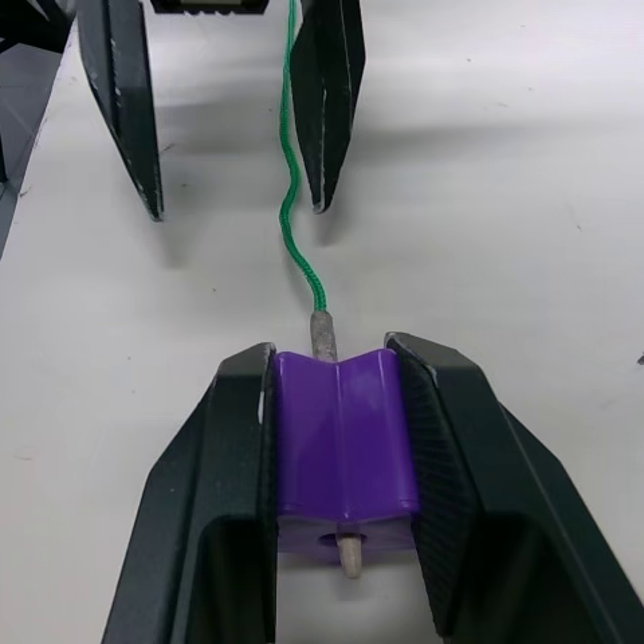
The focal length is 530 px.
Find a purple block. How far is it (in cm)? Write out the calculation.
Location: (338, 436)
Edge pixels: (342, 362), (349, 530)
Span in the image = √((349 − 342)² + (530 − 362)²) = 168 px
True span ≈ 2.8 cm
Depth = focal length × true span ÷ span in the image = 530 × 2.8 ÷ 168 = 8.8 cm
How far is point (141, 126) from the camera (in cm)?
12.8
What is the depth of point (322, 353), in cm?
11.7
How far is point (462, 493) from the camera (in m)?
0.06
